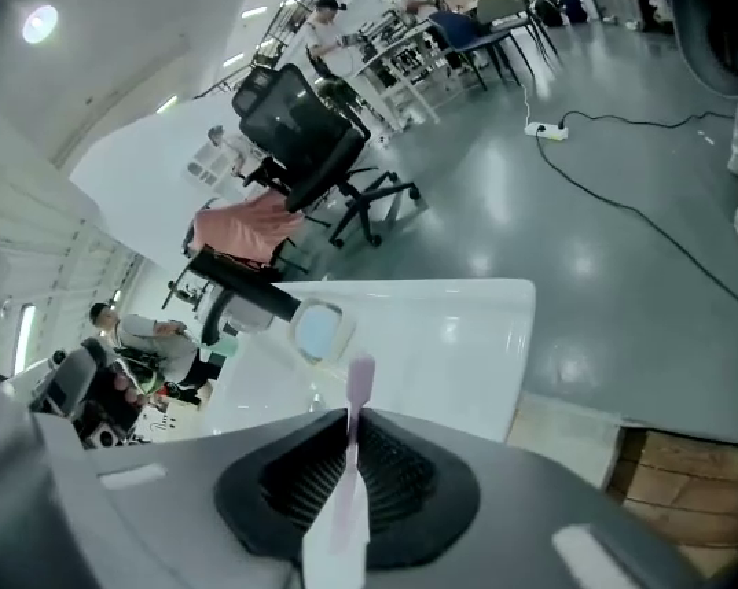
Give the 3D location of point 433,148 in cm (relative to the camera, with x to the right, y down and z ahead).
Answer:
(46.7, -103.4, 130.2)

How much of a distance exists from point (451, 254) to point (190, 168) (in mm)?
3897

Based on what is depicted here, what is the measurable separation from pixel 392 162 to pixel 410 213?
2.695ft

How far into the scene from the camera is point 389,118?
1.812 metres

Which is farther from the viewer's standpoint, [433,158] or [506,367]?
[433,158]

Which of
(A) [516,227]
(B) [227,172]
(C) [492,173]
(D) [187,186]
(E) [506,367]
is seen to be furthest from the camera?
(B) [227,172]

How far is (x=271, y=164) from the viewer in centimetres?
111.4

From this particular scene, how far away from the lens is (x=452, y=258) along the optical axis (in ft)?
2.619

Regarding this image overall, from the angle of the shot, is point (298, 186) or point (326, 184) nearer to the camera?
point (326, 184)

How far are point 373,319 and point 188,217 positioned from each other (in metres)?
3.685

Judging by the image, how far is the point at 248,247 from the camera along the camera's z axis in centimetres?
135.3

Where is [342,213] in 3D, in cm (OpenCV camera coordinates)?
(-21.6, -69.2, 170.8)

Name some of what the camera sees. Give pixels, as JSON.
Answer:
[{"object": "thin pink toothbrush", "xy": [359, 382]}]

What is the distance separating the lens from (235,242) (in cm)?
130.2

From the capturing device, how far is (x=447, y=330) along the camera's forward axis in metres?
0.155

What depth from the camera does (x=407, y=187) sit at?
1.099 m

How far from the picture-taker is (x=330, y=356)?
8.17 inches

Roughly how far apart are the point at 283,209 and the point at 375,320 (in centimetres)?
158.8
